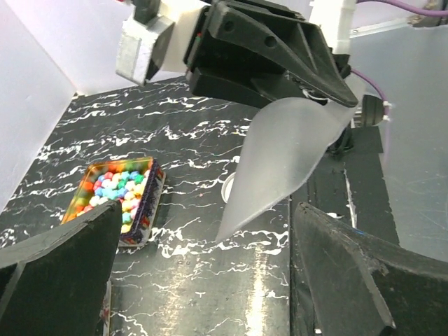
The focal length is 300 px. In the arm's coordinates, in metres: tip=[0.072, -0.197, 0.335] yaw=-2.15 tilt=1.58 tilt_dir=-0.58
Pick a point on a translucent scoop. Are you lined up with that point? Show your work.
Translucent scoop: at (296, 126)
Going straight down, the gripper lands: below the image
Offset right in the image ≈ 0.051 m
Offset up in the image ≈ 0.036 m
Image right, in the arm's axes = (cos(yaw), sin(yaw)) = (cos(-2.15), sin(-2.15)) = (-0.547, -0.837)
Image up, in the arm's axes = (-sin(yaw), cos(yaw)) = (0.837, -0.547)
Move = offset right × image right + offset up × image up = 0.051 × (-0.547, -0.837) + 0.036 × (0.837, -0.547) = (0.002, -0.062) m
Goal = tip + move = (0.072, -0.197) + (0.002, -0.062) = (0.074, -0.259) m
Distance to move = √(0.002² + (-0.062)²) = 0.062 m
Lined up (within 0.02 m)? 0.062 ≥ 0.02, so no
